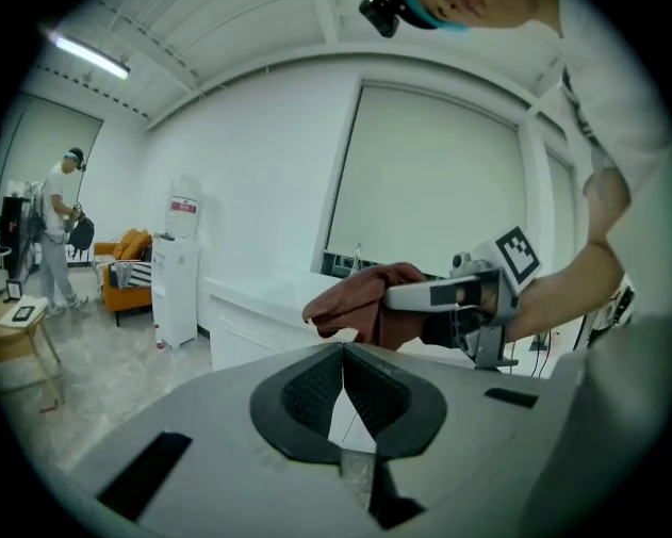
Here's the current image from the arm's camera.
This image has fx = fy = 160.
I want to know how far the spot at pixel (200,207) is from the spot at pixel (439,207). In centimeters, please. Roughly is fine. ~191 centimeters
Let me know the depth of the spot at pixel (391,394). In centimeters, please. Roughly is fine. ~6 centimeters
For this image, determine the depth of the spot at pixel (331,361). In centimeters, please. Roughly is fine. ~9 centimeters
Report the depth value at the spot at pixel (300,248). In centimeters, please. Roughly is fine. ~95 centimeters
